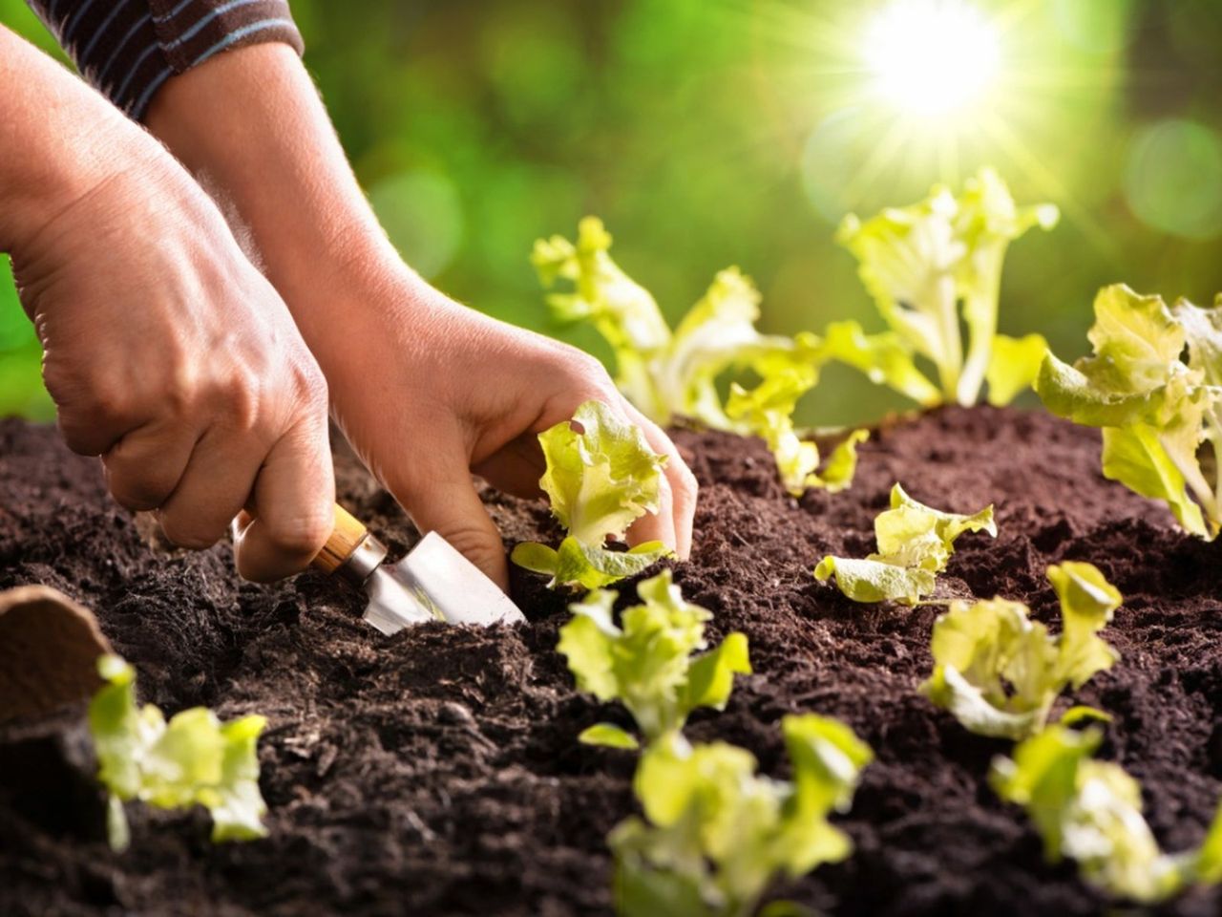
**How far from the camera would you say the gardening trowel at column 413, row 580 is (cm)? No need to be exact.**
roughly 93 cm

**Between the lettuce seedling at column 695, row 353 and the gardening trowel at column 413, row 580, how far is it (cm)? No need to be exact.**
roughly 50 cm

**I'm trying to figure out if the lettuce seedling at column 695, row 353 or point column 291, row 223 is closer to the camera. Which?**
point column 291, row 223

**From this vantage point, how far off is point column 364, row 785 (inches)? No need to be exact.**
roughly 31 in

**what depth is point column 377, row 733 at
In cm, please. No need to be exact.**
roughly 82 cm

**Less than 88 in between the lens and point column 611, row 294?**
yes

